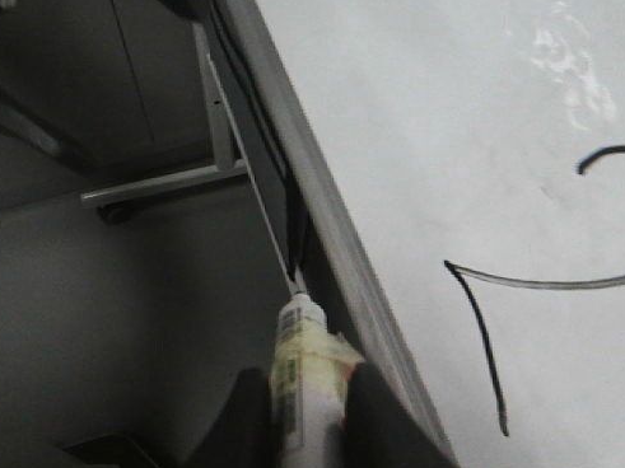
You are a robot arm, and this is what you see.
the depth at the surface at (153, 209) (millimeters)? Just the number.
1357
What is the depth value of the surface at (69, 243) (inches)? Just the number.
51.5
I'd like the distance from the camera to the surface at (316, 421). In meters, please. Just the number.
0.098
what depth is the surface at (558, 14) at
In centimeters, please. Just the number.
25.5
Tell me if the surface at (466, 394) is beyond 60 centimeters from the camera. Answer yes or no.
No
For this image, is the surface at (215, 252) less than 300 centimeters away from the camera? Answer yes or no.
Yes
